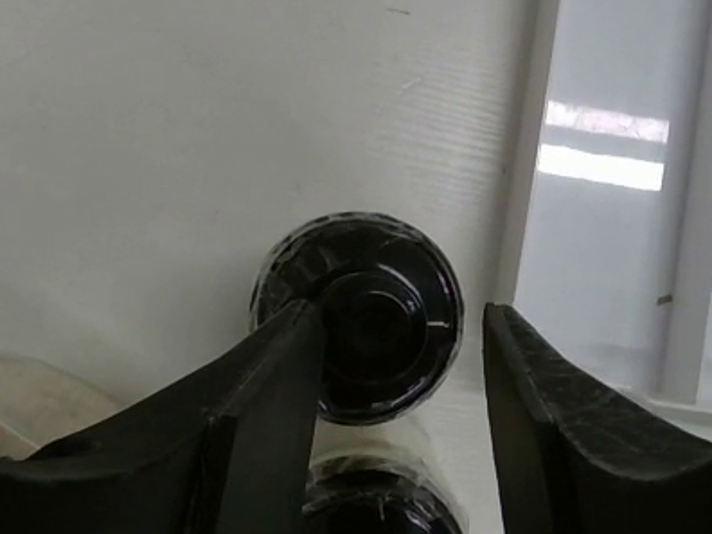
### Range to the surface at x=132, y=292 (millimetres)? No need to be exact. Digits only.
293

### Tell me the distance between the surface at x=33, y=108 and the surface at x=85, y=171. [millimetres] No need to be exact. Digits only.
33

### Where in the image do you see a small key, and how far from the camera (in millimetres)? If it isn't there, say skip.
skip

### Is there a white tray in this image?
yes

